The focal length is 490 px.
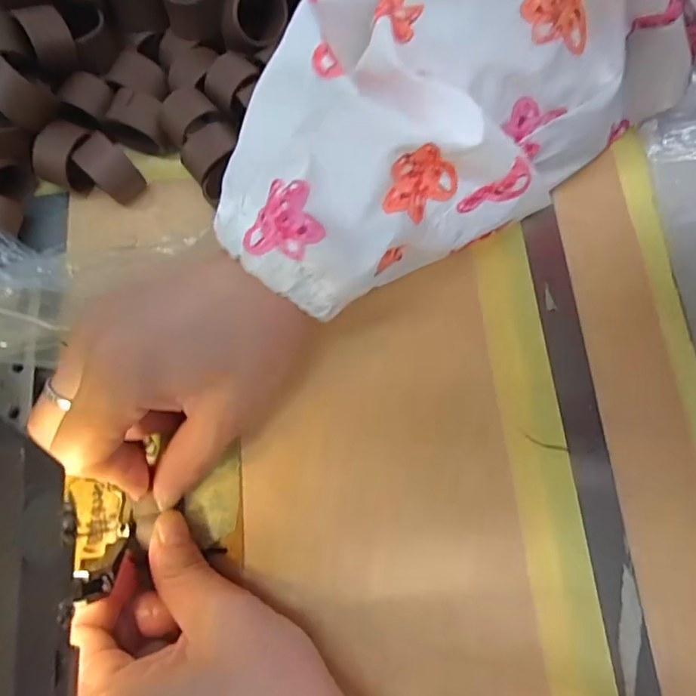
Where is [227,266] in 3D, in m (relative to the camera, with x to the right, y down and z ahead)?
(-0.044, -0.030, 0.179)

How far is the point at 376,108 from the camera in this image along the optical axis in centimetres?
15.6

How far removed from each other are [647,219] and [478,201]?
10.1 centimetres

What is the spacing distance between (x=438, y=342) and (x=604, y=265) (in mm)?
82

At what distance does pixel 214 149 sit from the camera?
0.228m

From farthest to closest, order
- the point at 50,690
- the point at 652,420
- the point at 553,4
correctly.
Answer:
the point at 652,420 → the point at 553,4 → the point at 50,690

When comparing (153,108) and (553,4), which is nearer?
(553,4)

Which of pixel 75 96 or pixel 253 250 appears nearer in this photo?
pixel 253 250

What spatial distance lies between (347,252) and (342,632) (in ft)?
0.479

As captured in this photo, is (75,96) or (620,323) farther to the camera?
(75,96)

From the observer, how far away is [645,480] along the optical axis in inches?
7.75

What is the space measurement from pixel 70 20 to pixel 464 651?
32.0 cm

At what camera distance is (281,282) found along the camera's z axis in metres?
0.170

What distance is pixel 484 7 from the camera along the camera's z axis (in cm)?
17.5

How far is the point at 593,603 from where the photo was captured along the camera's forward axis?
18.7 cm

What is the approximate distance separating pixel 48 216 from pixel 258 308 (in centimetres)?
15.2

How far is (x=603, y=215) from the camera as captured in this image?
227 millimetres

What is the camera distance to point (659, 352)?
20.9cm

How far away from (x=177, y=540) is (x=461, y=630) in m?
0.114

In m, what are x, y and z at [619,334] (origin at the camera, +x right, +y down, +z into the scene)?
(0.117, -0.006, 0.212)

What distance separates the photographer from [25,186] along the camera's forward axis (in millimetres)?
250

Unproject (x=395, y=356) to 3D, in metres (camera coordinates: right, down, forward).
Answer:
(0.021, 0.004, 0.215)

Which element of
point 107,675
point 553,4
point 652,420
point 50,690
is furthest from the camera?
point 652,420
